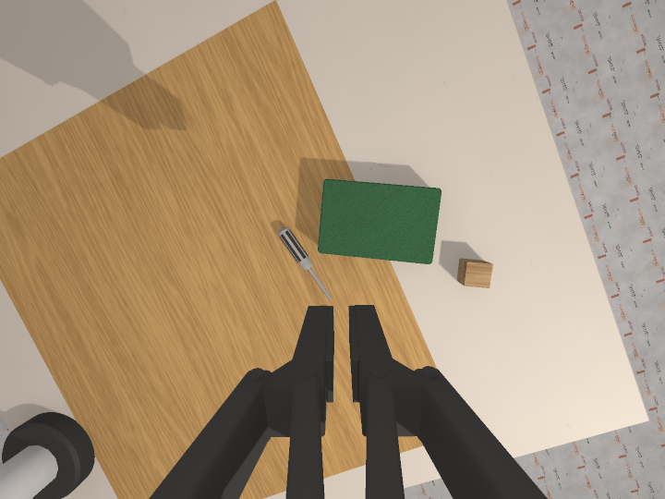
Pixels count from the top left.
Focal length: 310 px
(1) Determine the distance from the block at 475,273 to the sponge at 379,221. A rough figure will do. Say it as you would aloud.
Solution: nine centimetres
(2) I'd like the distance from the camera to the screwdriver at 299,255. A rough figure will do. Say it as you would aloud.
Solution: twenty-eight centimetres
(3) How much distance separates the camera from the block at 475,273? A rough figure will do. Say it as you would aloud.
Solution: twenty-five centimetres
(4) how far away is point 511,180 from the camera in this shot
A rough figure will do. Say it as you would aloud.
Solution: twenty-six centimetres
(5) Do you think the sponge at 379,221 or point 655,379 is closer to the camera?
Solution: the sponge at 379,221
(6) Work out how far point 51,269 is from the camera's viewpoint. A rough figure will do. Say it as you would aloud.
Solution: thirty-one centimetres
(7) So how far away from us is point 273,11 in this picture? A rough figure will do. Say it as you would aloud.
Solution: twenty-six centimetres
